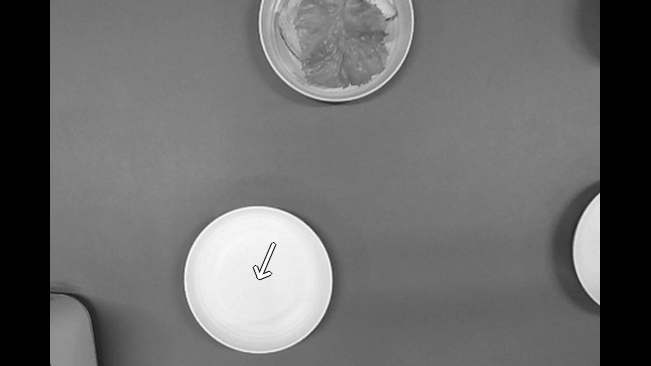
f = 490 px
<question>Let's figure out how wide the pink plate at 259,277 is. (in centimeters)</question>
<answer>Around 20 centimeters, I'd say.</answer>
